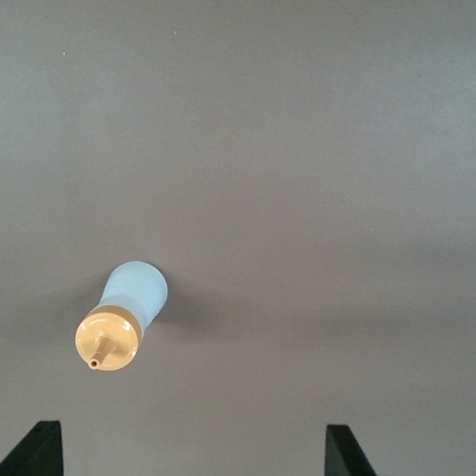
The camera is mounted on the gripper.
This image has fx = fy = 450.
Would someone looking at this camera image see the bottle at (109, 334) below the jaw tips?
No
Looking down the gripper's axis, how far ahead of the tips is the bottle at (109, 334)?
20.9 centimeters
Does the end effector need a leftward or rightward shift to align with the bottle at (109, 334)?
Left
